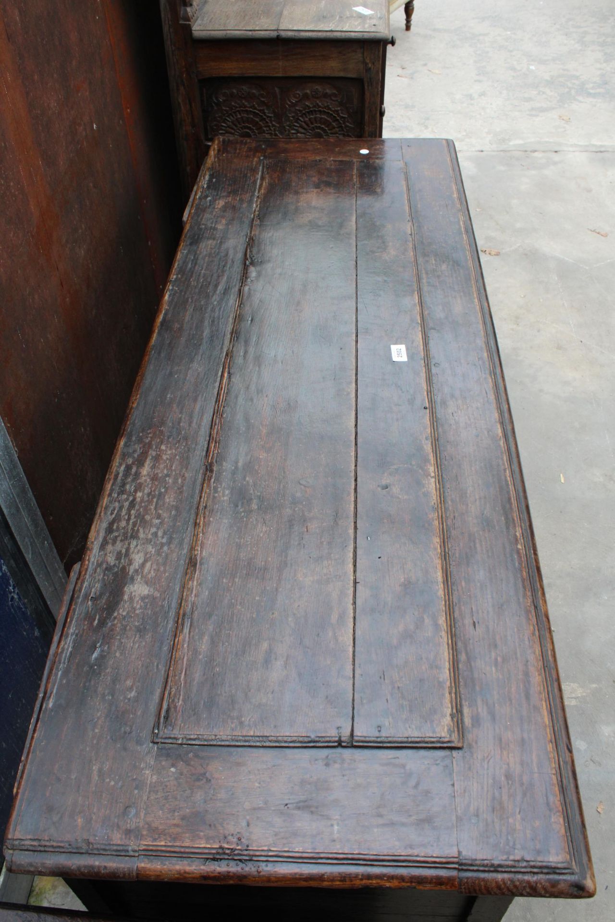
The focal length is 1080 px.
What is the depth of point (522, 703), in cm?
135.9
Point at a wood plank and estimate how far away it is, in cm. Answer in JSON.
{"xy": [486, 556], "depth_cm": 150.3}
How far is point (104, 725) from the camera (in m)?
1.35
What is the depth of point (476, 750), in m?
1.32
